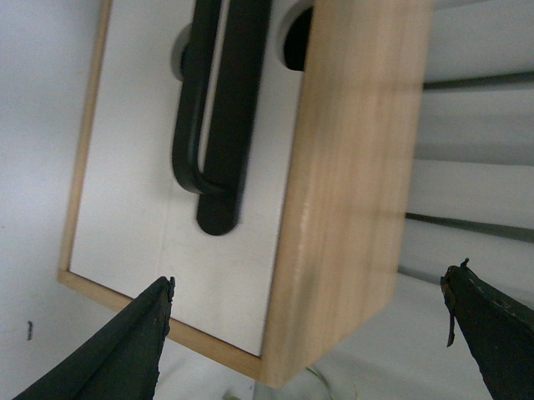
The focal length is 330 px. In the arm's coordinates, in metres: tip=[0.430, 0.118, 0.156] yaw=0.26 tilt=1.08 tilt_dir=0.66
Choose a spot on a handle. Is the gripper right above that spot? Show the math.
Handle: pixel (226, 109)
Spot straight below the gripper: (236, 265)
Offset right in the image ≈ 0.050 m (as if seen from straight overhead; perspective puts the point's pixel left of the landing spot)
Offset up in the image ≈ 0.057 m
Image right, in the arm's axes = (cos(yaw), sin(yaw)) = (cos(0.26), sin(0.26)) = (0.966, 0.257)
Image up, in the arm's axes = (-sin(yaw), cos(yaw)) = (-0.257, 0.966)
Move = offset right × image right + offset up × image up = 0.050 × (0.966, 0.257) + 0.057 × (-0.257, 0.966) = (0.034, 0.068) m
New position = tip + move = (0.430, 0.118) + (0.034, 0.068) = (0.464, 0.186) m
Distance to move = √(0.034² + 0.068²) = 0.076 m
Lined up (within 0.02 m)? 0.076 ≥ 0.02, so no
